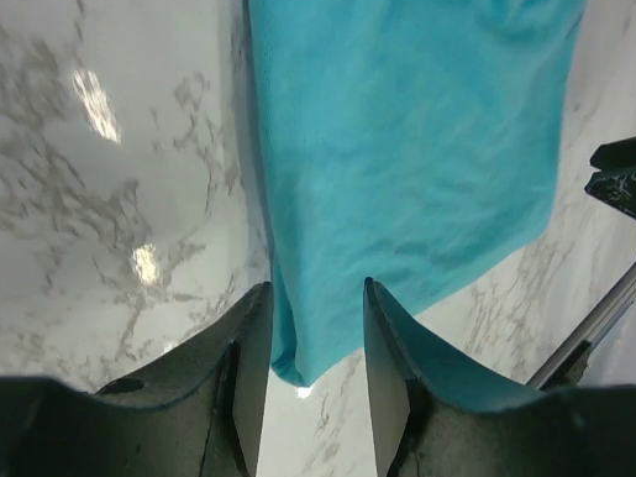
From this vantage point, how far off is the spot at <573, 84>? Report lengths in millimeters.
329 mm

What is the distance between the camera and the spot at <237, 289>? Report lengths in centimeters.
18.8 cm

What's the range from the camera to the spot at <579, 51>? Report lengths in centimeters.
31.6 cm

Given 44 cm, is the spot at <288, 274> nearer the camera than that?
Yes

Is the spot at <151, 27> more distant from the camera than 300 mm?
No

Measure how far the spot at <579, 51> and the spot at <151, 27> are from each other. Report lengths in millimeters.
295 mm

